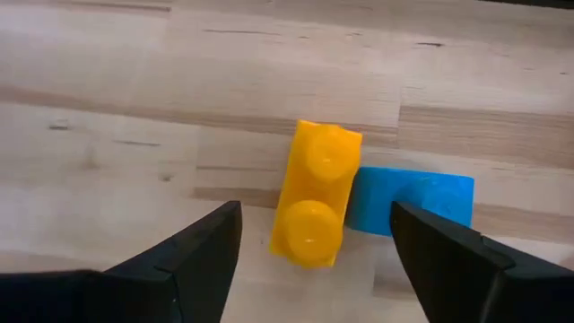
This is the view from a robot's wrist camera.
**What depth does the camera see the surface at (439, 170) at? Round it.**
7 in

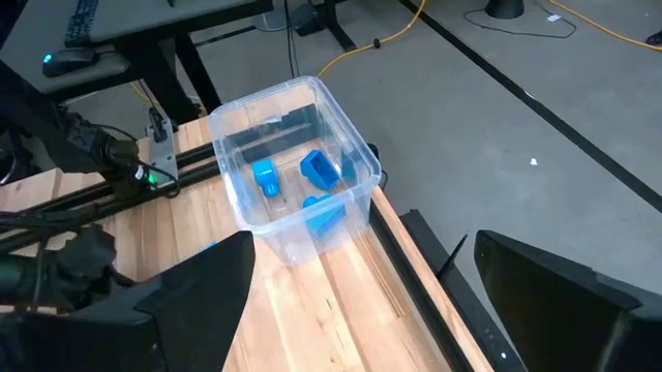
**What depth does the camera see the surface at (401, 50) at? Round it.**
91 in

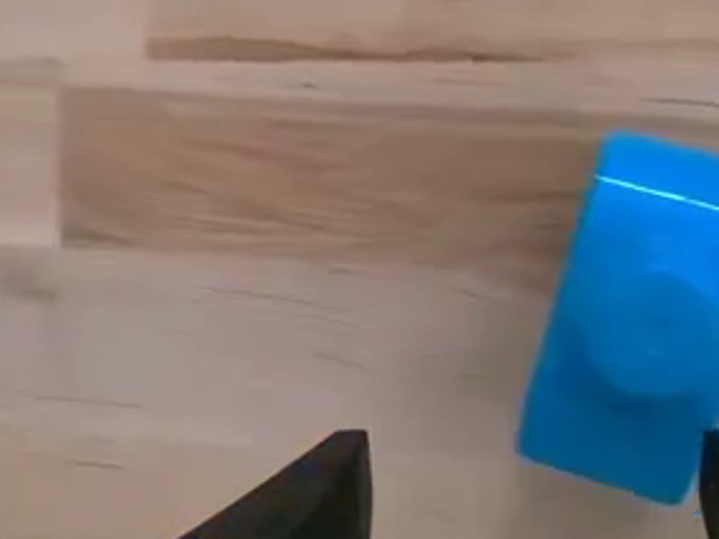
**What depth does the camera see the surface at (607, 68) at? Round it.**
7 in

